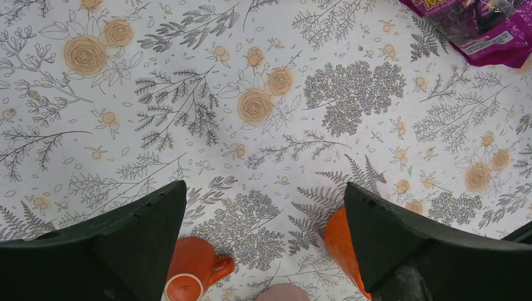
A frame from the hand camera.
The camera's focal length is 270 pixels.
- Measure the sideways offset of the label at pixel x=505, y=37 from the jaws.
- Right by 10.1 inches
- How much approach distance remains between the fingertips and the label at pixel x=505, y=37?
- Roughly 7.8 inches
